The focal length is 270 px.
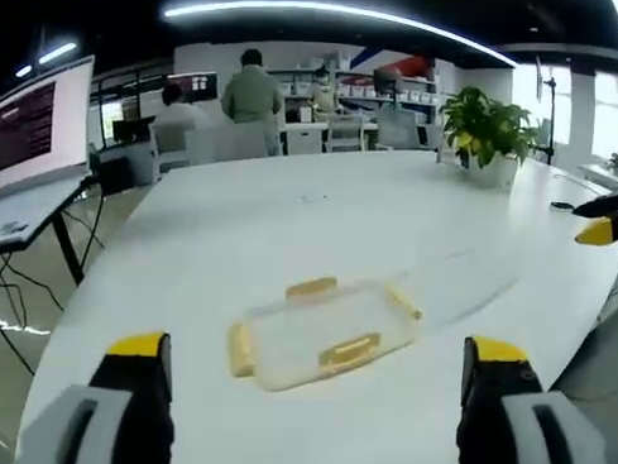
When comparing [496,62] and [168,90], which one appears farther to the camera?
[496,62]

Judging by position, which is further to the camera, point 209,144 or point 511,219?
point 209,144

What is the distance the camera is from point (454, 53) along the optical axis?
4896 mm

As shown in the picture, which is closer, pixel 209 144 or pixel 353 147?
pixel 209 144

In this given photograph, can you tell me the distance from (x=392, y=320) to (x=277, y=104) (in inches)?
105.87

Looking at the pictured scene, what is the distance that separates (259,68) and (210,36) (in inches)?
145.39

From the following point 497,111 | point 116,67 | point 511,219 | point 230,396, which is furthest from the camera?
point 116,67

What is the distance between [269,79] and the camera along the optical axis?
2.356 meters

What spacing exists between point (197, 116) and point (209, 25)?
3.988 meters

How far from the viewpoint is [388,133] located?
8.689 feet

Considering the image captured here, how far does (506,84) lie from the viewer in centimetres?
432.6

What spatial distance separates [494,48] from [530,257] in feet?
20.766

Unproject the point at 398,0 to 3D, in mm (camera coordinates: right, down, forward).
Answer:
(1453, -3783, 2946)

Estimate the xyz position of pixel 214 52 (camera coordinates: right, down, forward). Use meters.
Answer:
(-2.119, -3.856, 4.570)

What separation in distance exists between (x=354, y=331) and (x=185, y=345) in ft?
0.605

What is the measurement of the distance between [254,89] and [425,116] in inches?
193.46

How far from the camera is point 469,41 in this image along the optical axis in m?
3.678

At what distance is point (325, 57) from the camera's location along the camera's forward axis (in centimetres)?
536.6

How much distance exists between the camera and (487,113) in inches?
24.65

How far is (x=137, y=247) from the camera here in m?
0.443

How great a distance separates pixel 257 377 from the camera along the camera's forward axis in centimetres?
22.0

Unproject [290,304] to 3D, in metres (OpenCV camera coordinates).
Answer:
(-0.023, 0.087, 0.315)

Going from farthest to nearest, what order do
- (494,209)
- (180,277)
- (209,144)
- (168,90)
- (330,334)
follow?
1. (168,90)
2. (209,144)
3. (494,209)
4. (180,277)
5. (330,334)
